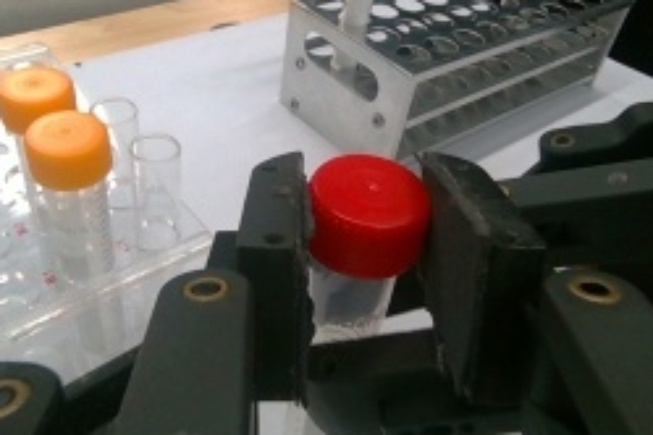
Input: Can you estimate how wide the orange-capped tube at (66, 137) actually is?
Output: About 0.019 m.
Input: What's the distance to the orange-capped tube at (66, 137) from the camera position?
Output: 0.142 m or so.
